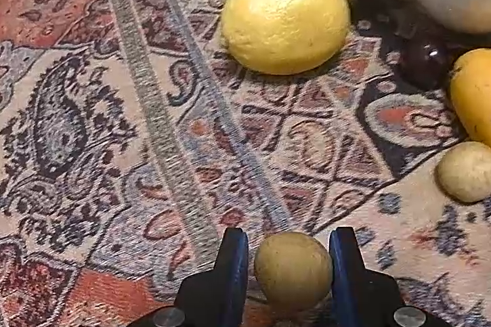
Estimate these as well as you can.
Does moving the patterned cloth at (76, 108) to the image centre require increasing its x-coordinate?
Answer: yes
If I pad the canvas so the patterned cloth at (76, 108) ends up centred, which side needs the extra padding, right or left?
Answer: left
